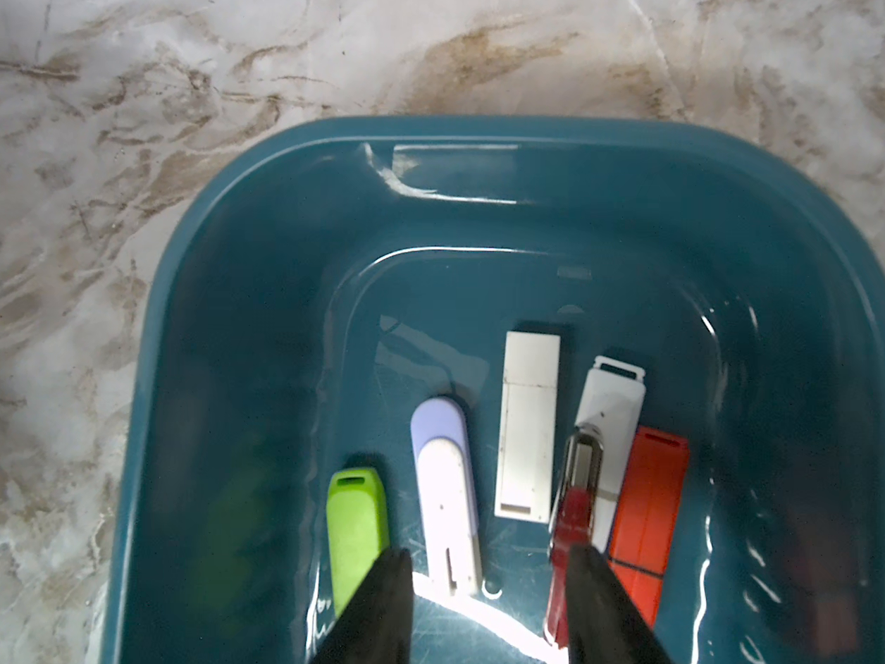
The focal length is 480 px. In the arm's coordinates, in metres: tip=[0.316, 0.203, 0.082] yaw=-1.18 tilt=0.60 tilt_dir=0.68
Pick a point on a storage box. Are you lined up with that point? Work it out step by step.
Storage box: at (557, 130)
Where the gripper would land if lowered vertically: (529, 492)
Error right in the image ≈ 0.013 m
Error up in the image ≈ 0.084 m
Image right, in the arm's axes = (cos(yaw), sin(yaw)) = (cos(-1.18), sin(-1.18)) = (0.381, -0.925)
Image up, in the arm's axes = (-sin(yaw), cos(yaw)) = (0.925, 0.381)
Move = error right * image right + error up * image up = 0.013 * (0.381, -0.925) + 0.084 * (0.925, 0.381) = (0.083, 0.020) m
Goal = tip + move = (0.316, 0.203) + (0.083, 0.020) = (0.399, 0.223) m
Length of the move = sqrt(0.083^2 + 0.020^2) = 0.085 m
Lined up (within 0.02 m)? 0.085 >= 0.02, so no
